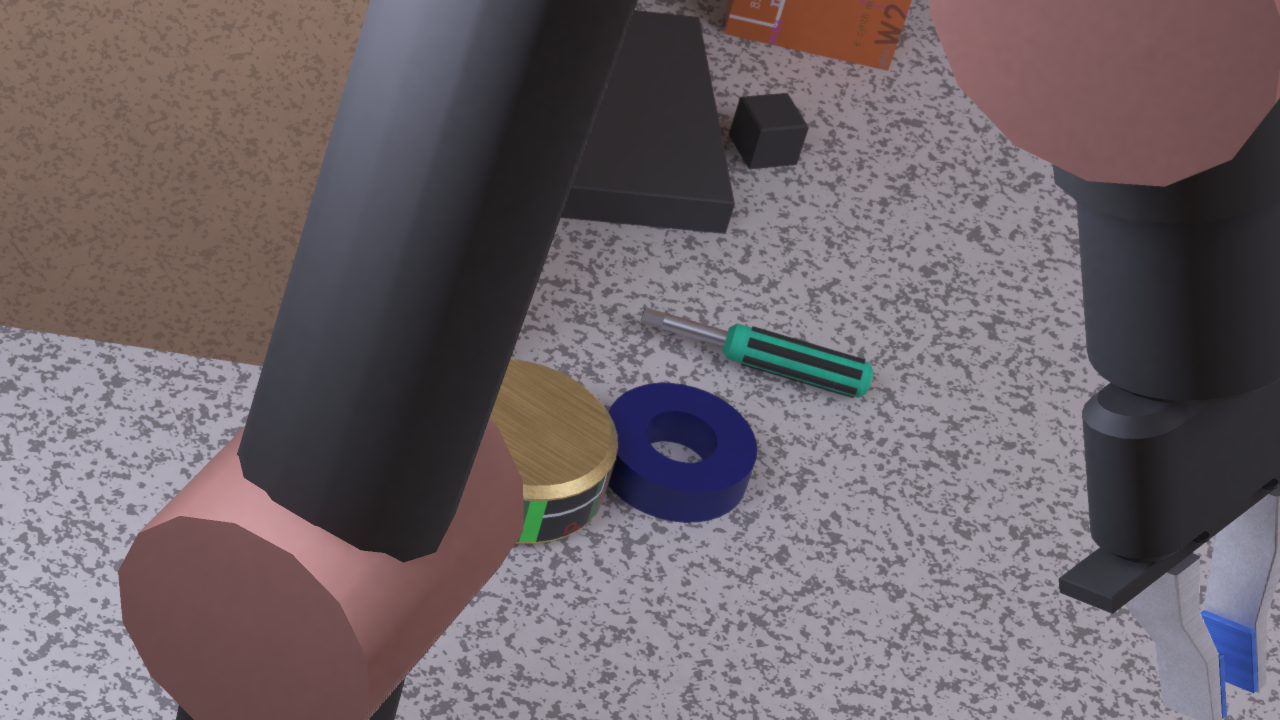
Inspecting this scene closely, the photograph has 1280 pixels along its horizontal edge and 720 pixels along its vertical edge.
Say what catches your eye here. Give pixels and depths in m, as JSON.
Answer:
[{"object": "block", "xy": [768, 130], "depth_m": 1.825}, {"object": "screwdriver", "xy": [776, 354], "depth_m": 1.722}]

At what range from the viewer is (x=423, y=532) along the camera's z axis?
1.27 meters

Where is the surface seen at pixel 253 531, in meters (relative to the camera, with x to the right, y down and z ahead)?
(-0.127, 0.056, 1.249)

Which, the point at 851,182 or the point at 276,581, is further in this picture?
the point at 851,182

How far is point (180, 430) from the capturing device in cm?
162.3

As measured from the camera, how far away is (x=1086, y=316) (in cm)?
109.4

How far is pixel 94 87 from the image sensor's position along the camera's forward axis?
1559mm

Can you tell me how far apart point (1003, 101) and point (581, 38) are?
5.90 inches

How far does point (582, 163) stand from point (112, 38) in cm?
30.7

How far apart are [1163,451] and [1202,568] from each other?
63.4 cm

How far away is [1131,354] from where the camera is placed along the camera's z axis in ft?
3.54

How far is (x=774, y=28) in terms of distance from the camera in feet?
6.27

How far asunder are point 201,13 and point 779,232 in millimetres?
376

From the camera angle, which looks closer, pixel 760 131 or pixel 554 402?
pixel 554 402

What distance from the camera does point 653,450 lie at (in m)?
1.65

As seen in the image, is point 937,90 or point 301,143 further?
point 937,90

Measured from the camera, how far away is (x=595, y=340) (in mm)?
1725

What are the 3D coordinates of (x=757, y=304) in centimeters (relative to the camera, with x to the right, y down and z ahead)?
(5.5, -2.6, 176.8)
